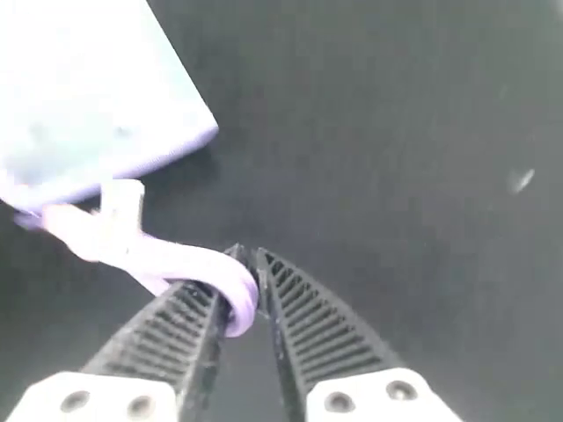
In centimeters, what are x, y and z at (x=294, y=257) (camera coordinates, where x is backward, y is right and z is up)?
(-27.5, 0.4, -3.2)

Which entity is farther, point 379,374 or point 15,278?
point 15,278

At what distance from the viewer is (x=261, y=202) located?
0.895 ft

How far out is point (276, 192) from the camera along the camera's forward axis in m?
0.277

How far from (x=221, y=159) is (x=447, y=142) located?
0.610 feet

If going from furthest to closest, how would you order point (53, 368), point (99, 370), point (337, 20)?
point (337, 20) → point (53, 368) → point (99, 370)

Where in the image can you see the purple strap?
(133, 251)

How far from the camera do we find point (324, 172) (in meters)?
0.290

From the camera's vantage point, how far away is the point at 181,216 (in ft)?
0.836

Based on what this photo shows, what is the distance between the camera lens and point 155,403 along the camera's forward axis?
0.073m

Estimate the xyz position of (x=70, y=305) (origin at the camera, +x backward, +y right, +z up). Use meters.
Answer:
(-0.228, -0.125, -0.054)

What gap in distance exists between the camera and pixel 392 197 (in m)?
0.304

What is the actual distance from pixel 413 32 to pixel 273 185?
0.591 feet

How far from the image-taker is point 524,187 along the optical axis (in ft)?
1.130

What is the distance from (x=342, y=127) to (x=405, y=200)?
0.244 ft

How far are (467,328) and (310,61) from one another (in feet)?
0.778

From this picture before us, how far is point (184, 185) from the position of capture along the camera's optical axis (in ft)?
0.848

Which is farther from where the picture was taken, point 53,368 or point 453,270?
point 453,270
